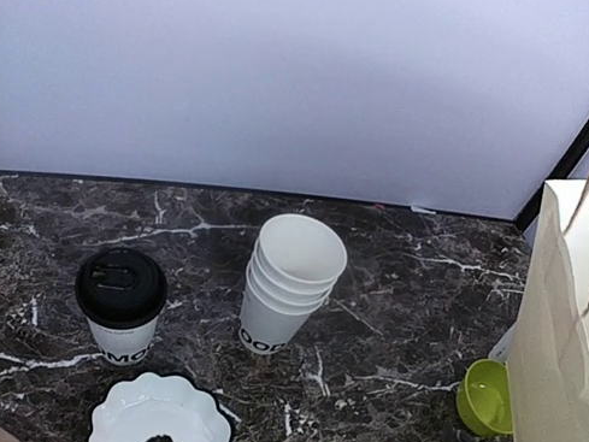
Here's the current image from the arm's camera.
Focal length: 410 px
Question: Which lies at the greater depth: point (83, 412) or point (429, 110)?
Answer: point (429, 110)

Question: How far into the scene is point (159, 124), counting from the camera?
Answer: 602 mm

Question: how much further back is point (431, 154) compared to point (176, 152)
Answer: 120 mm

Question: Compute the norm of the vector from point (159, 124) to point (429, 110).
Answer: 455 mm

